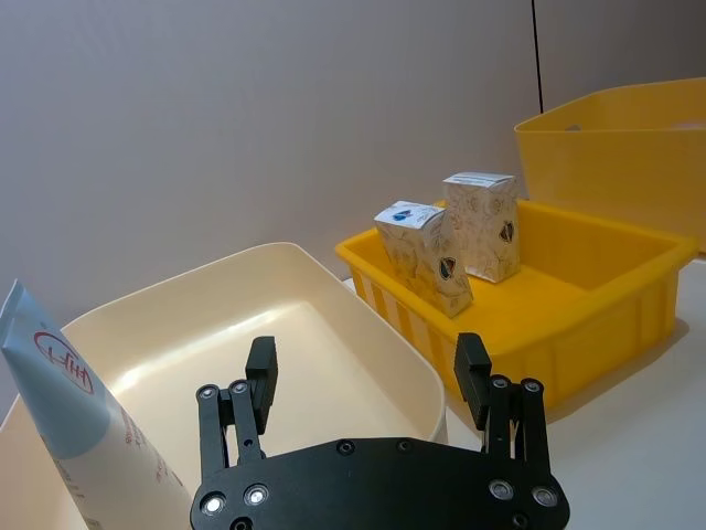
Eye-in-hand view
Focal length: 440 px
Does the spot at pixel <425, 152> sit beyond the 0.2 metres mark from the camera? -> Yes.
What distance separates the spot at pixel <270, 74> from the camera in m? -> 0.429 metres.
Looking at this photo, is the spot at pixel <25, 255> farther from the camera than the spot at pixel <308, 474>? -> Yes.
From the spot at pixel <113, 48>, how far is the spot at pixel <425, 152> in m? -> 0.336 metres.
